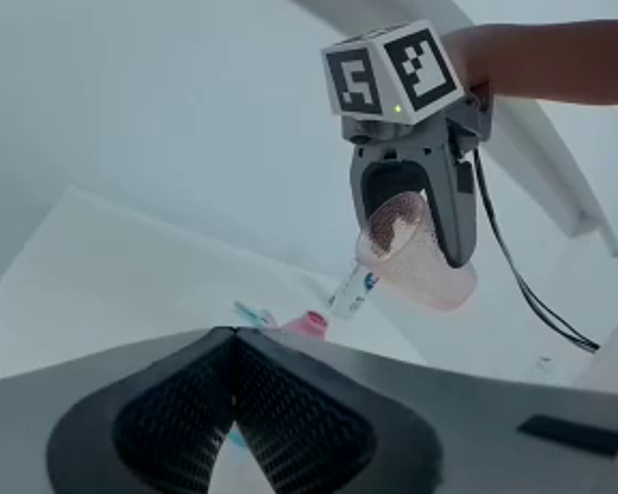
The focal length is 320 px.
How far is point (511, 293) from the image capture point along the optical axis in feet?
4.975

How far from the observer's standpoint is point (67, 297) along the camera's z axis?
32.0 cm

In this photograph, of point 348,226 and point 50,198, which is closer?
point 50,198

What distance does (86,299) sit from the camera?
1.115ft

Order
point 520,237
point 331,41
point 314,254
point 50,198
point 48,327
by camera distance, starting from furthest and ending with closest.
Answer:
1. point 520,237
2. point 314,254
3. point 331,41
4. point 50,198
5. point 48,327

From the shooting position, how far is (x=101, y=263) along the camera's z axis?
0.411 meters

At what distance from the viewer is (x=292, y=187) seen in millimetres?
781

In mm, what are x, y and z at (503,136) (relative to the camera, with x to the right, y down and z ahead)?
(675, -342, 1026)

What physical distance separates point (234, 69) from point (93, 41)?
30.2 centimetres

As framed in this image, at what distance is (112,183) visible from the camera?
0.601m

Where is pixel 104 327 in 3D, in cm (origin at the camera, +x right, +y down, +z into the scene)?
(-22.5, 10.1, 32.5)

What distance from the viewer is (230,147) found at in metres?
0.671

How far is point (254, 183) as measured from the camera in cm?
73.4

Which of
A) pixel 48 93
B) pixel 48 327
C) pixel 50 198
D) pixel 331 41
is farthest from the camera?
pixel 331 41

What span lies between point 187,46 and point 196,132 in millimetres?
184

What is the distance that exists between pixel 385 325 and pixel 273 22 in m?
0.746

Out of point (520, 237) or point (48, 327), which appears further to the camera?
point (520, 237)

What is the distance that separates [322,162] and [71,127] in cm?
58.2

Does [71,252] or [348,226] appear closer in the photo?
[71,252]

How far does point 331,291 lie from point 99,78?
72.5 cm

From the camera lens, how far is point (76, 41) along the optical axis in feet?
1.432

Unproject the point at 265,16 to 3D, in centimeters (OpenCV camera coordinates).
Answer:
(-7.4, -47.9, 56.5)

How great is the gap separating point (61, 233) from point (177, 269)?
198 mm
